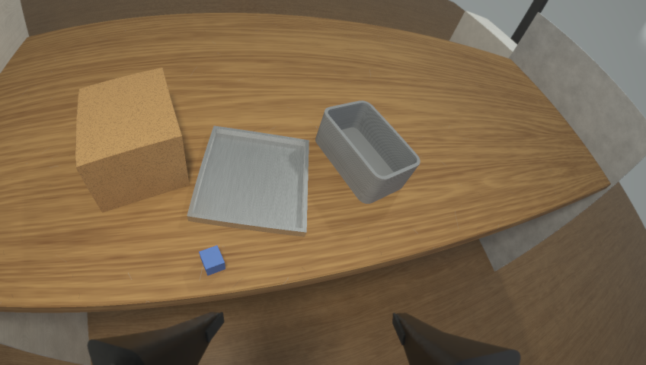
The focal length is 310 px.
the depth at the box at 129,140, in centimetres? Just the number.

29

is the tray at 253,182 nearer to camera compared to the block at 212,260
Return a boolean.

false

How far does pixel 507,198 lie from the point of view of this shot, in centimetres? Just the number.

54

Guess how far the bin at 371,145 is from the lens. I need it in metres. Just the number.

0.52

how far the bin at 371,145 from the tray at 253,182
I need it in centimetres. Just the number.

22

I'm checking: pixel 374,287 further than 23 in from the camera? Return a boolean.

true

